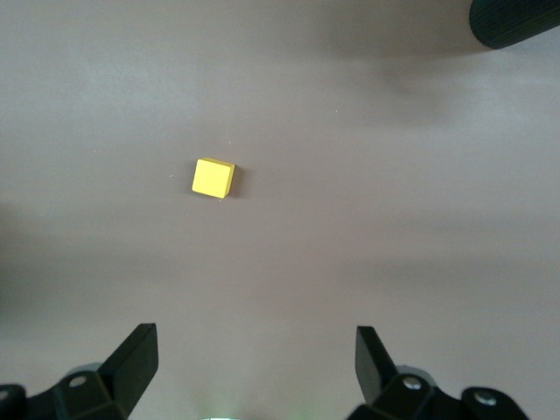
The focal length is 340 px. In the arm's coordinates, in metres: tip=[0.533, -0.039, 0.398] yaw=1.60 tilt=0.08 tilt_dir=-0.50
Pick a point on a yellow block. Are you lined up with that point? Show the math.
Yellow block: at (213, 174)
Where the gripper would land: (283, 201)
Error right in the image ≈ -0.103 m
Error up in the image ≈ 0.050 m
Image right, in the arm's axes = (cos(yaw), sin(yaw)) = (cos(1.60), sin(1.60)) = (-0.029, 1.000)
Image up, in the arm's axes = (-sin(yaw), cos(yaw)) = (-1.000, -0.029)
Move = error right * image right + error up * image up = -0.103 * (-0.029, 1.000) + 0.050 * (-1.000, -0.029) = (-0.047, -0.104) m
Target = tip + move = (0.533, -0.039) + (-0.047, -0.104) = (0.486, -0.143) m
Distance to move = sqrt((-0.047)^2 + (-0.104)^2) = 0.114 m
Lined up (within 0.02 m)? 0.114 >= 0.02, so no
